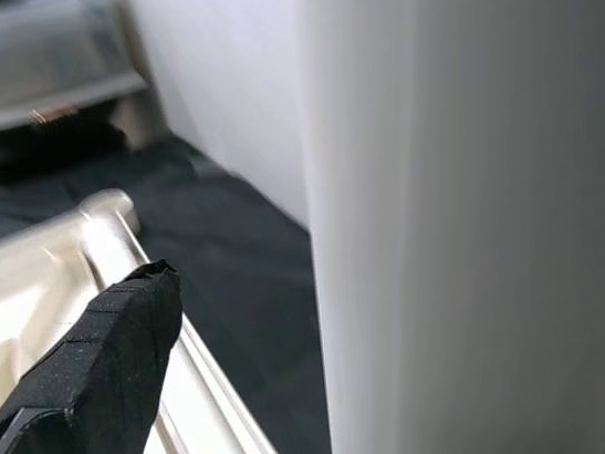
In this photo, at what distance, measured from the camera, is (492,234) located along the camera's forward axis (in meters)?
0.07

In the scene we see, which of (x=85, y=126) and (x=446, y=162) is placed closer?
(x=446, y=162)

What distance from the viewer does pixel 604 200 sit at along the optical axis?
0.09 meters

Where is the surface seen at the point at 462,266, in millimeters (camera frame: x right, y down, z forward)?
(25, 6, 72)

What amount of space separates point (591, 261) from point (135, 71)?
0.84 m

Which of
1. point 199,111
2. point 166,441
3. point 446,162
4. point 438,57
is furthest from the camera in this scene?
point 199,111

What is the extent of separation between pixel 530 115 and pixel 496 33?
1.8cm

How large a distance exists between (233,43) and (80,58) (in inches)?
17.07

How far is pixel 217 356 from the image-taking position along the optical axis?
0.35 m

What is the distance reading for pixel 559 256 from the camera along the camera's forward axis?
0.230ft

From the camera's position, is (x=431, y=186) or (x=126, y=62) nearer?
(x=431, y=186)

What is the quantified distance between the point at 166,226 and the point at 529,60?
18.86 inches

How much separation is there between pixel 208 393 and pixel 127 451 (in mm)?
229

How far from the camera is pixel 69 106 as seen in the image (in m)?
0.74

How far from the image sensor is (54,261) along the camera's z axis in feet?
1.51

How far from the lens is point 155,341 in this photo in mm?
87

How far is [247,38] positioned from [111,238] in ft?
0.80

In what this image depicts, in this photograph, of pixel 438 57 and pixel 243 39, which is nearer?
pixel 438 57

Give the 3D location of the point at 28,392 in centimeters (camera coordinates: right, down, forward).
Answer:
(-3.7, 2.3, 5.9)

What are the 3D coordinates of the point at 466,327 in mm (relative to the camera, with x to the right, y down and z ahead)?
(27, 16, 74)

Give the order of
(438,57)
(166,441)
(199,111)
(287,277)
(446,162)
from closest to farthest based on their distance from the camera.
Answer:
1. (446,162)
2. (438,57)
3. (166,441)
4. (287,277)
5. (199,111)

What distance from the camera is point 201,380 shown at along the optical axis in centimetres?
29.5

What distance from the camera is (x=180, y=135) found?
2.483 feet
